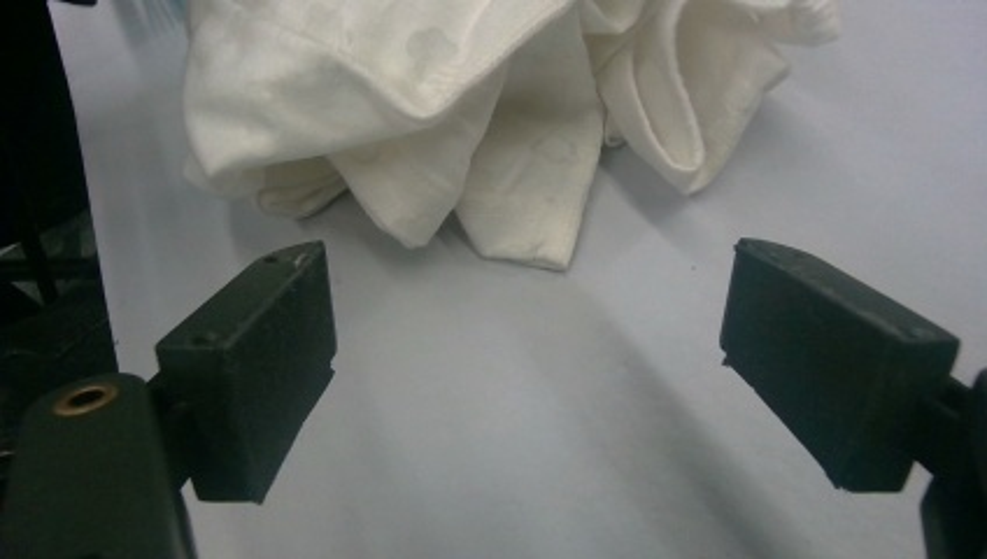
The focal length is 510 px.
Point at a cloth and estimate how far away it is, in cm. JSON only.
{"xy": [443, 105], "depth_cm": 12.9}
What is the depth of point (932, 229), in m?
0.140
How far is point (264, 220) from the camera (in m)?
0.222
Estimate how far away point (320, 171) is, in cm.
19.7
